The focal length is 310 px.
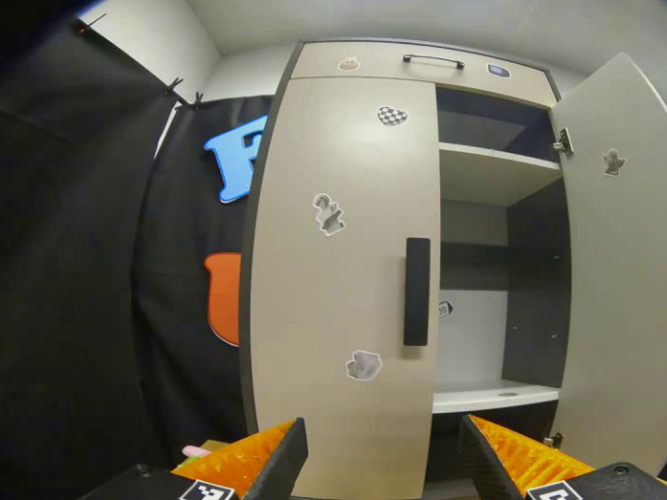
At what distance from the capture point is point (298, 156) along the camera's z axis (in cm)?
40.6

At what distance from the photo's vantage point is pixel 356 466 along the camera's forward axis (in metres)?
0.32

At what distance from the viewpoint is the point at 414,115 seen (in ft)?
1.32

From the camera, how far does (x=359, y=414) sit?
0.34 metres

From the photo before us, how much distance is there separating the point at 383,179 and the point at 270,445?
1.171ft

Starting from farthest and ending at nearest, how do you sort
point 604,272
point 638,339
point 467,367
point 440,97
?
point 467,367, point 440,97, point 604,272, point 638,339

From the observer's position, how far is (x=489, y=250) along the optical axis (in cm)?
61.7

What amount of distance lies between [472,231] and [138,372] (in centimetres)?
104.2

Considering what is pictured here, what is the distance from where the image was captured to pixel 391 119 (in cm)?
40.6

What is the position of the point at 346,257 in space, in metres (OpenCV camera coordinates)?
(0.016, 0.010, 0.373)

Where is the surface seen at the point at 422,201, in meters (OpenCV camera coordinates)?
(0.111, -0.073, 0.375)

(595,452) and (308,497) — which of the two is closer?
(595,452)

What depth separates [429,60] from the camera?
43.1 cm

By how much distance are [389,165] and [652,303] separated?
38.5 centimetres

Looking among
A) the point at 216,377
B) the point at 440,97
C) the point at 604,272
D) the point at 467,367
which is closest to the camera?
the point at 604,272

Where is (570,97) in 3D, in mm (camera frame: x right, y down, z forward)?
(363, -314, 334)

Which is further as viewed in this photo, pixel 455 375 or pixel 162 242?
pixel 162 242

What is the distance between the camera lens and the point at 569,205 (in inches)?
14.64

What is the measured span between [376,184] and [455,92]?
26.4 cm

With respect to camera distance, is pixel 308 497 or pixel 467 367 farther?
pixel 467 367

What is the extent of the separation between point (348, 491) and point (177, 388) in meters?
0.72

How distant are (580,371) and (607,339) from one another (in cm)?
8.2

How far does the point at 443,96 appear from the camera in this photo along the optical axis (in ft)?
1.49
